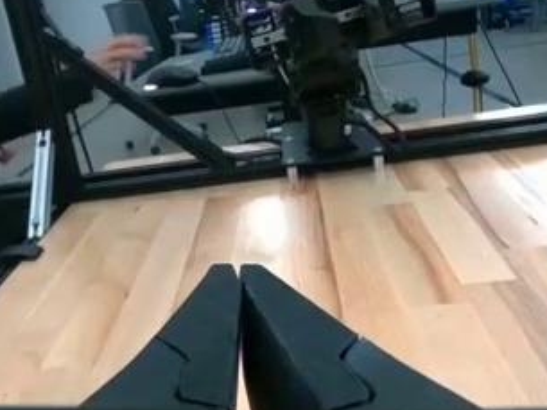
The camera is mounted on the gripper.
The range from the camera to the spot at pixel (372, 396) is 6.3 cm.
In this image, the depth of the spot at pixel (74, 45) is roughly 72.0 cm.
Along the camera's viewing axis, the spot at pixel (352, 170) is 75.5 cm out.
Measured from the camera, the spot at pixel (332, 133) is 75.6 cm away.
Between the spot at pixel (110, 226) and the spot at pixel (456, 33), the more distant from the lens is the spot at pixel (456, 33).
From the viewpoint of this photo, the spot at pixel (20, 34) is 69.3 cm away.
